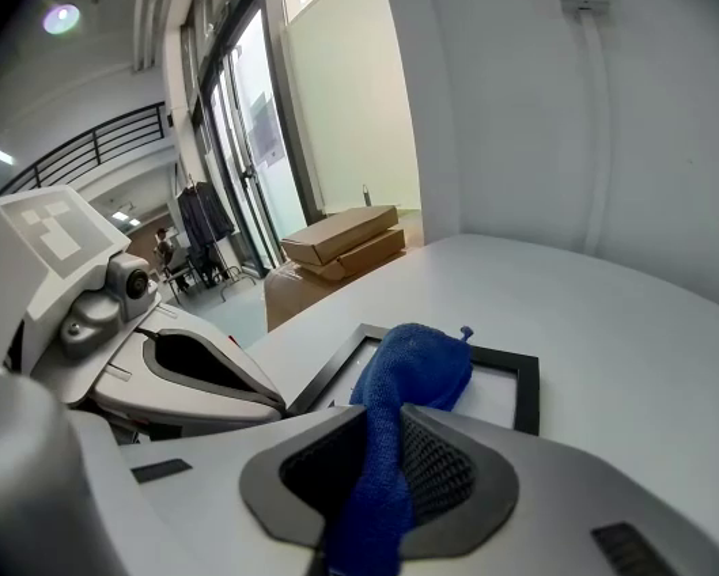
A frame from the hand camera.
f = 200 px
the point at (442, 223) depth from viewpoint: 43.5 centimeters
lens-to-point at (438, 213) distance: 43.1 centimeters
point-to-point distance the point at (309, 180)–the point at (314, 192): 8.0 centimeters
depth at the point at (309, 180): 117.0 centimeters
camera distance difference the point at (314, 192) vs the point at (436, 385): 110.0 centimeters
